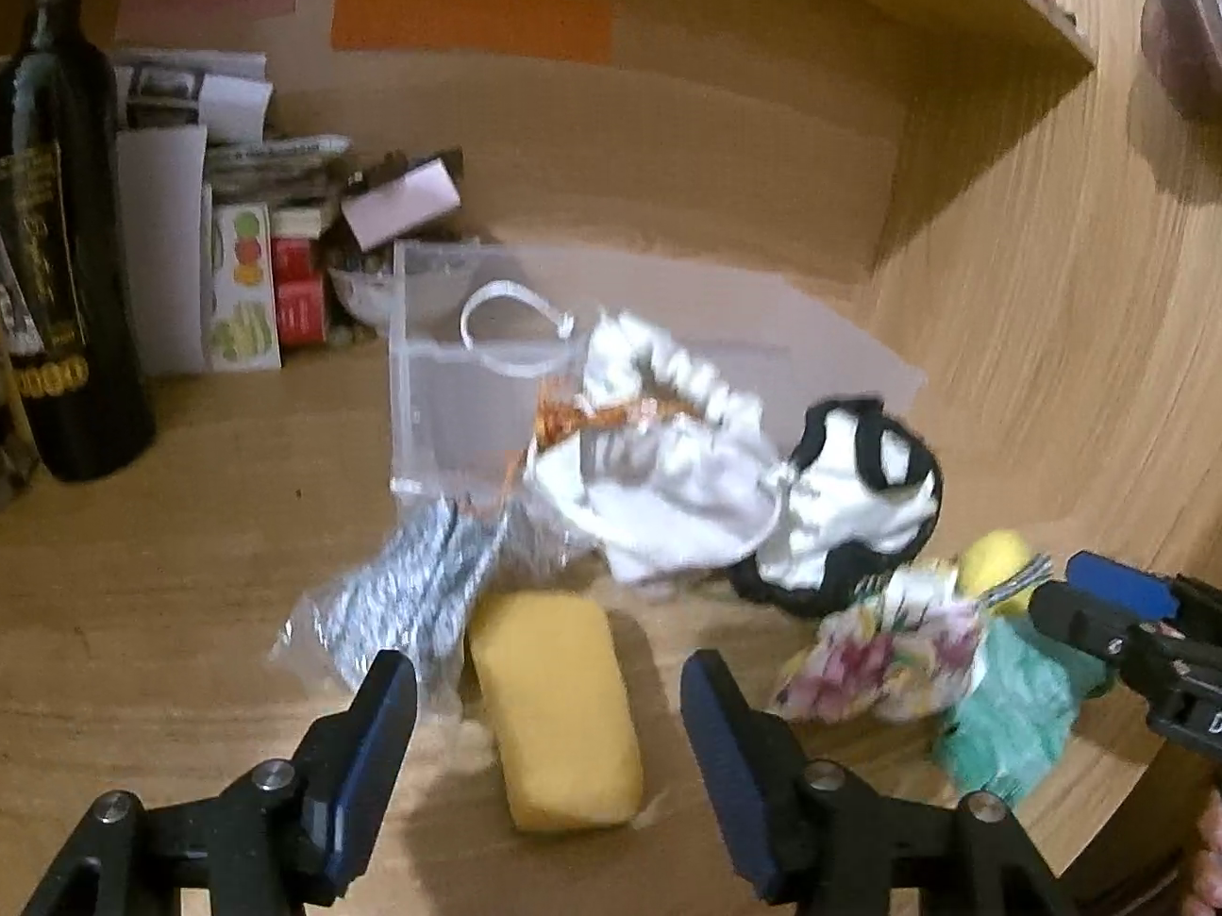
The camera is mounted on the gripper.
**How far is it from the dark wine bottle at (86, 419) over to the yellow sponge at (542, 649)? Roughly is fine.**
Approx. 24 cm.

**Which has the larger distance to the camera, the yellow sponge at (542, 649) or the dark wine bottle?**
The dark wine bottle.

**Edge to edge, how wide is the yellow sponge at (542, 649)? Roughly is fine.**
Approx. 4 cm.

